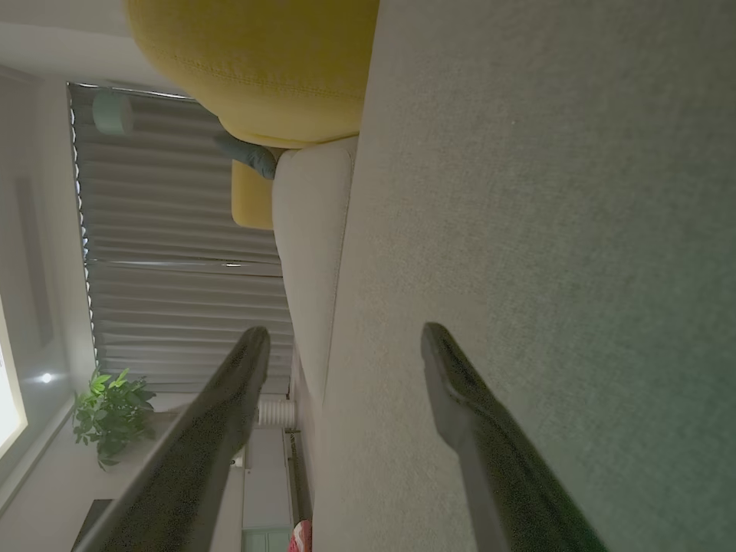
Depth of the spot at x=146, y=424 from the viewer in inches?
131.7
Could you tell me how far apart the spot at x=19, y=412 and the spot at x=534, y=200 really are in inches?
168.7
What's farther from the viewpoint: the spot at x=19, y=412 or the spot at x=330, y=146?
spot at x=19, y=412
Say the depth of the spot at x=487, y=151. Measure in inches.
6.8
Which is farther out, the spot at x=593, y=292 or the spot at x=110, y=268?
spot at x=110, y=268
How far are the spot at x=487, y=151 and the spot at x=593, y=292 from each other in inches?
3.2
